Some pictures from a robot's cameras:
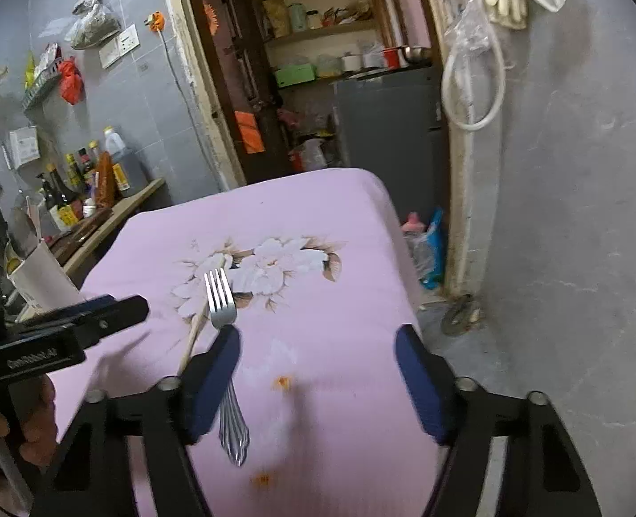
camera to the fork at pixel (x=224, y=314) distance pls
22.6cm
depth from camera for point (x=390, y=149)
104.1cm
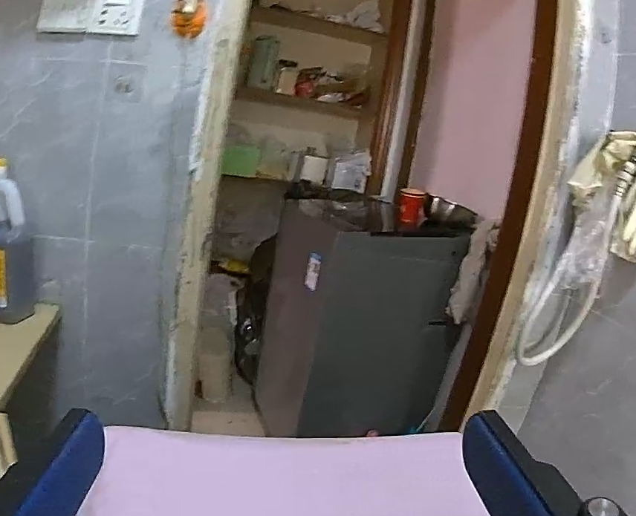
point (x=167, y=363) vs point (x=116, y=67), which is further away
point (x=167, y=363)
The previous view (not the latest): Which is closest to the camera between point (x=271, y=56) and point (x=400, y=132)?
point (x=400, y=132)
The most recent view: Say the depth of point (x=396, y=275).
126.4cm
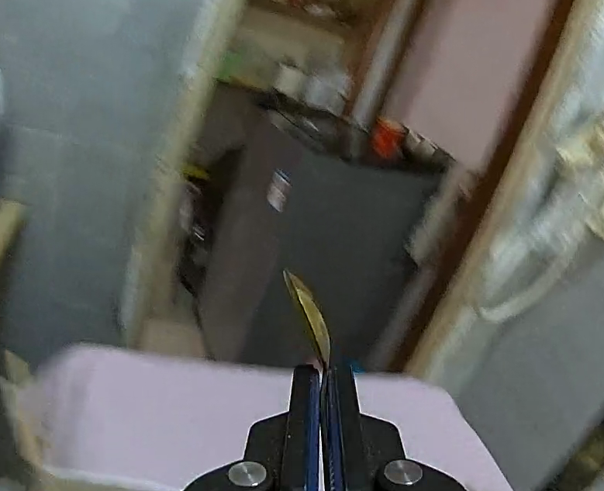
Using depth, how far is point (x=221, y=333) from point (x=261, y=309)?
28.1cm
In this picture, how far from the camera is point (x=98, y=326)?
82.1cm
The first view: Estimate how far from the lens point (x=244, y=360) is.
18.0cm
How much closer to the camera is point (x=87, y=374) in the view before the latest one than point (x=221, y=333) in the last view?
81.7cm
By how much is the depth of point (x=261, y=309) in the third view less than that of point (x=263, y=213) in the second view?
67.4cm
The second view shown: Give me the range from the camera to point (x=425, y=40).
181.6cm
